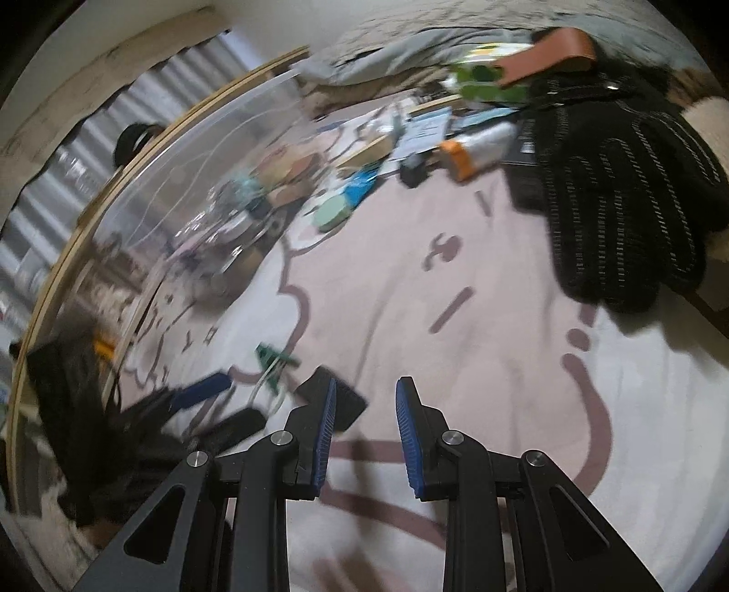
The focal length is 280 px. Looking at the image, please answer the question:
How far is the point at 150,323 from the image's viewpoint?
42.1 cm

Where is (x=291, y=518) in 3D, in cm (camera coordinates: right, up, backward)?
(-4.4, -12.0, -12.8)

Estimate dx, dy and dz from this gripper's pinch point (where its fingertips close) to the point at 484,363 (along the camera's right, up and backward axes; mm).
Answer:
(59, 11, -6)

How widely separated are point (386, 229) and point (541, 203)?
138mm

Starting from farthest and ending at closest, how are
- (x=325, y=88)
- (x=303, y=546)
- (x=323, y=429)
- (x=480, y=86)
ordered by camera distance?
(x=325, y=88) → (x=480, y=86) → (x=303, y=546) → (x=323, y=429)

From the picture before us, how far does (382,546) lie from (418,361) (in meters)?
0.103

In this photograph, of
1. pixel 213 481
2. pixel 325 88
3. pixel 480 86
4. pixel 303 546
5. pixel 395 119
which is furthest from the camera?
pixel 325 88

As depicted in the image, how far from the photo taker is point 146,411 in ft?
0.520

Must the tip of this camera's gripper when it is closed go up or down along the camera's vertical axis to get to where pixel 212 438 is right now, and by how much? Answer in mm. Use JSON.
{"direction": "down", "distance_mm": 33}

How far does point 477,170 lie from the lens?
8.88 inches

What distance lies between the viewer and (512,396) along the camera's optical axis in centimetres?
11.7

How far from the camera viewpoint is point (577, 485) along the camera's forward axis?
76 millimetres

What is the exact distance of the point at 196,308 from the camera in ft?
1.214

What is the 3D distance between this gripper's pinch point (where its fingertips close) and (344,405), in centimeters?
3.2

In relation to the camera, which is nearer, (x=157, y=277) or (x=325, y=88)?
(x=157, y=277)

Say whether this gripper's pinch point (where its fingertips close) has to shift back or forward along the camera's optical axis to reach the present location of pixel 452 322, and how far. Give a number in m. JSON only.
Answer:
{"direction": "forward", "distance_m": 0.030}

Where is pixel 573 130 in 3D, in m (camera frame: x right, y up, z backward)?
(0.124, 0.110, -0.107)

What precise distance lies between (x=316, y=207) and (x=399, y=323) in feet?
0.864

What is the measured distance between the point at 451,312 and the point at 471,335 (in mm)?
21

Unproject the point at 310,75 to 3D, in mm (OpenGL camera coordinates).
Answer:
(-176, 740, -630)

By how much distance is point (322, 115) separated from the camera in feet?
2.581

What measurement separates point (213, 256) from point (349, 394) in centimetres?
29.0

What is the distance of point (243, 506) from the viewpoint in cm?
5.1

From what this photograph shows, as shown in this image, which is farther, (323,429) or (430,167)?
(430,167)

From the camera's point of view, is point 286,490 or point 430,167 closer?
point 286,490

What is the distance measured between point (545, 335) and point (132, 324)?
0.821m

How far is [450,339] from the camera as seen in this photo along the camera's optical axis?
0.154 metres
